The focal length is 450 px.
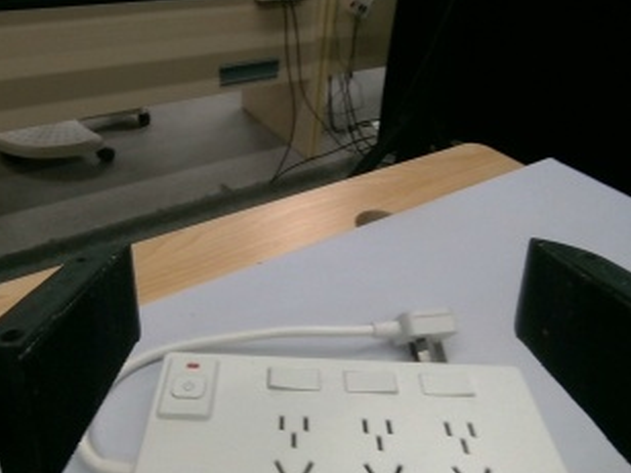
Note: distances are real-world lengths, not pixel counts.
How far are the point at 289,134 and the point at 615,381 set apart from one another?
1.809 meters

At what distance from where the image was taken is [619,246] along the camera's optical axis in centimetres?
42.7

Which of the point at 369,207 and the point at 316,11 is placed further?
the point at 316,11

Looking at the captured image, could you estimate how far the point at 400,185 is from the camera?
0.517 m

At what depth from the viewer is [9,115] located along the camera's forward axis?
3.642 feet

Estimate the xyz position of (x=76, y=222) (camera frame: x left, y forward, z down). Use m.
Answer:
(0.770, 1.366, -0.046)

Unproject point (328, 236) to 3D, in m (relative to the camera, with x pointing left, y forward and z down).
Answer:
(-0.012, 0.435, 0.000)

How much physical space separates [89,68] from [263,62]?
54.2 centimetres

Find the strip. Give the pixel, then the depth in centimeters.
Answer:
[337, 426], 23.3 centimeters

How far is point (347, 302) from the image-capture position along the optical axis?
0.337m

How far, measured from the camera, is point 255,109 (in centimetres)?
203.1

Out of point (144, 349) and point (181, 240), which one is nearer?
point (144, 349)

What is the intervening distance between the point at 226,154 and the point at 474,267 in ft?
5.027

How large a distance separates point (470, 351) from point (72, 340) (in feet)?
0.955

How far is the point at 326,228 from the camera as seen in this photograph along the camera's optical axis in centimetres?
44.3

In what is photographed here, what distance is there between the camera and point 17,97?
1.097 meters

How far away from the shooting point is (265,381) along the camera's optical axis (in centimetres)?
24.9

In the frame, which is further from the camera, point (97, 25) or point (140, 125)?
point (140, 125)
